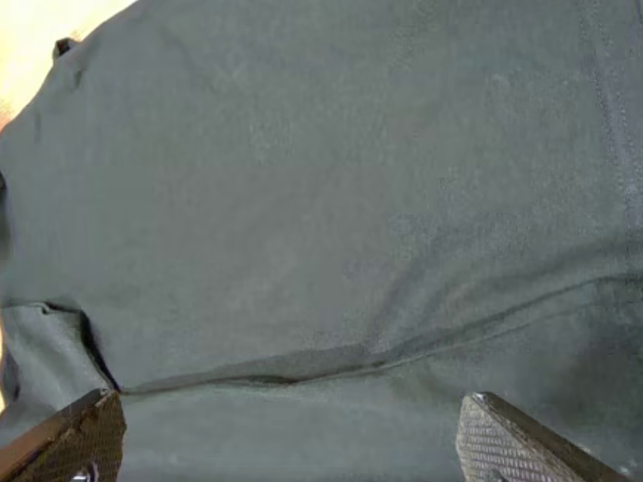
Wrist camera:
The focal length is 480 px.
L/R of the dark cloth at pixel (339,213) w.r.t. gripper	right
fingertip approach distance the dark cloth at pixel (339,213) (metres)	0.180
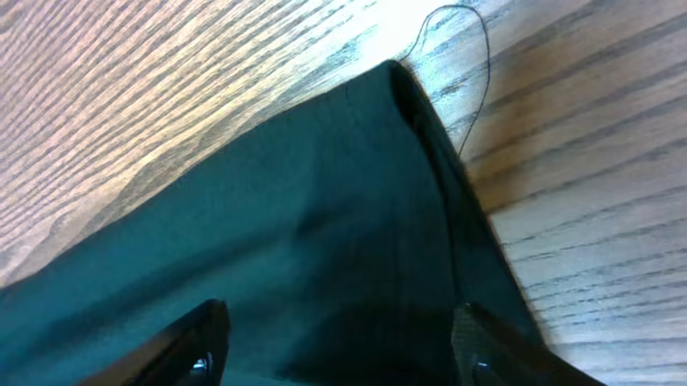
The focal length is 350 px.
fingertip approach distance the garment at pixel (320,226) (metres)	0.043
